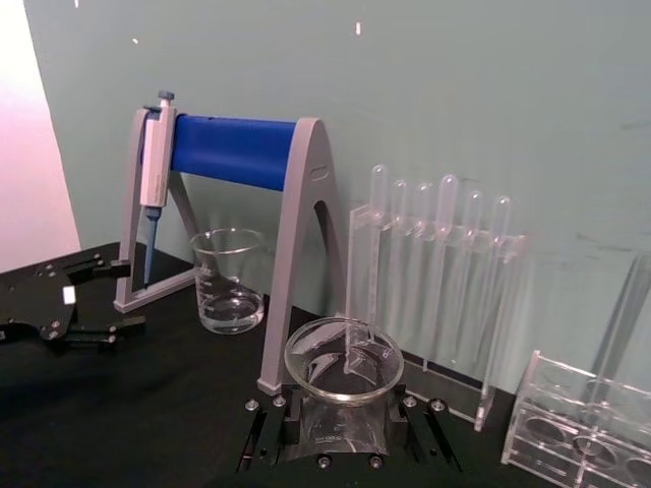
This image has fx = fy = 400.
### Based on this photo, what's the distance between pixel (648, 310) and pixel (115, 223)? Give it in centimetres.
About 90.7 centimetres

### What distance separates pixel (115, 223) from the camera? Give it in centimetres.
About 86.8 centimetres

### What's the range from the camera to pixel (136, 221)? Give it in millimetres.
About 528 millimetres

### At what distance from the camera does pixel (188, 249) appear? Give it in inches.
About 28.2 inches

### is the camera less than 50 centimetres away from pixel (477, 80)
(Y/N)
Y

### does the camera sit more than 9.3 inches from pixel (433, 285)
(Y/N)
Y

